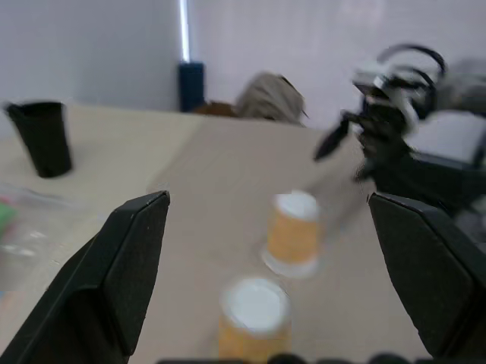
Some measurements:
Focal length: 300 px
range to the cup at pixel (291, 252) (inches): 13.2
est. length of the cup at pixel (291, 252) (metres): 0.099
